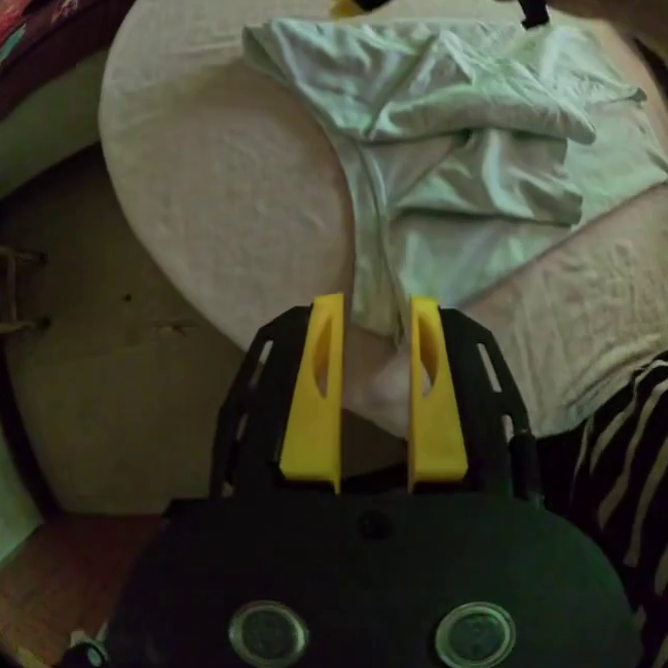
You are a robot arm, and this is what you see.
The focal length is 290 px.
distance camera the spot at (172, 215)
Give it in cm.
16.5 cm

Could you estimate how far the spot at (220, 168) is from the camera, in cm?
16.4 cm

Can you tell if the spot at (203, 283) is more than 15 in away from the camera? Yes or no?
no

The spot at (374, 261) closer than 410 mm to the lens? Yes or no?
yes

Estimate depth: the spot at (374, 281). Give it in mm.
171 mm

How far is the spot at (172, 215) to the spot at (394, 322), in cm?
15.9 cm

